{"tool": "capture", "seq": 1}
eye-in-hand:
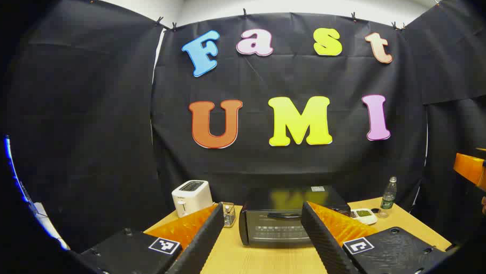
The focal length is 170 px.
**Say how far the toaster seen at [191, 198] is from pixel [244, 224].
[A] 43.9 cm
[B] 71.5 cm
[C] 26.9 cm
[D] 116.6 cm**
C

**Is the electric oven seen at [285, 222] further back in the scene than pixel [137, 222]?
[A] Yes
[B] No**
B

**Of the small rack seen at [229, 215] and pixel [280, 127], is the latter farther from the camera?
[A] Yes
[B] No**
A

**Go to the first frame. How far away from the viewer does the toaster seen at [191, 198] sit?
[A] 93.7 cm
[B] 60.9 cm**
B

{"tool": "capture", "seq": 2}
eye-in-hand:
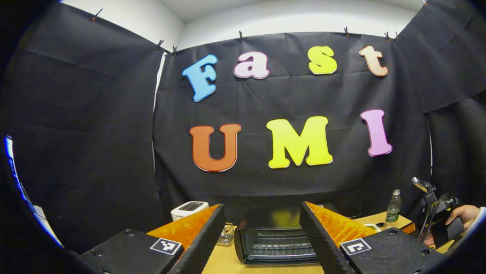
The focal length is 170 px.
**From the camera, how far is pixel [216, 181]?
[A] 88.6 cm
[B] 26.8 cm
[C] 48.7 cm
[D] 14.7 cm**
A

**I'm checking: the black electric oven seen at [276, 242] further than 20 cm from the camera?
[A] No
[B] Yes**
B

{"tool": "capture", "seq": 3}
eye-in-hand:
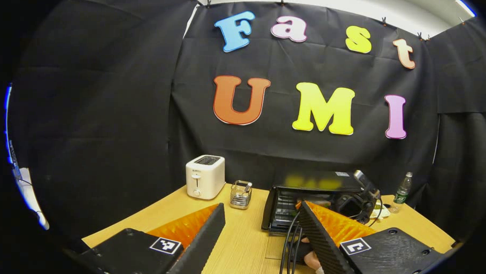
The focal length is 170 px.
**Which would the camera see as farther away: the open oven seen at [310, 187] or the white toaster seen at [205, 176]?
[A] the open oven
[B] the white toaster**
B

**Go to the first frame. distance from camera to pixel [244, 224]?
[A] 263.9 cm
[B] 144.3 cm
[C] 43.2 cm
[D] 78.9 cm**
C

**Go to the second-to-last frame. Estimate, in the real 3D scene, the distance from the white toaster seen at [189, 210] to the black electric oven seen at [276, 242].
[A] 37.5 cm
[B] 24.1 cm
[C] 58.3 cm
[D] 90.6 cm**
A

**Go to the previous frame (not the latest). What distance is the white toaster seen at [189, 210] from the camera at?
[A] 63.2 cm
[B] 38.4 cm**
A

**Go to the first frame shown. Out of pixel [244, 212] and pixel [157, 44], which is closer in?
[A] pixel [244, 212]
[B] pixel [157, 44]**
A

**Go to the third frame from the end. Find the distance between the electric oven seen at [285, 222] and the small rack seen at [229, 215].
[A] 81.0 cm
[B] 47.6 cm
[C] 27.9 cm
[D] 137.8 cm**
C

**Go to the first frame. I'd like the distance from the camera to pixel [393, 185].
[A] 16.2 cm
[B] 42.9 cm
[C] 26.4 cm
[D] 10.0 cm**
B

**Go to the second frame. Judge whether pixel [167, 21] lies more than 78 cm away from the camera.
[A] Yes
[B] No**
A

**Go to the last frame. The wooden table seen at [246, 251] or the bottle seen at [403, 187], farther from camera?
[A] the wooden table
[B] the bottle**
B

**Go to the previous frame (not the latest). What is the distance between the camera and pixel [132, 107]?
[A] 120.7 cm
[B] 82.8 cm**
B

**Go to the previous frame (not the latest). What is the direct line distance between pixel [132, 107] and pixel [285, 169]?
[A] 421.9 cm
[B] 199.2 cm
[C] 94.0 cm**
C

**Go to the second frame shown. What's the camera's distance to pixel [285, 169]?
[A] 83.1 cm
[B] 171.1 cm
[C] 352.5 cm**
A

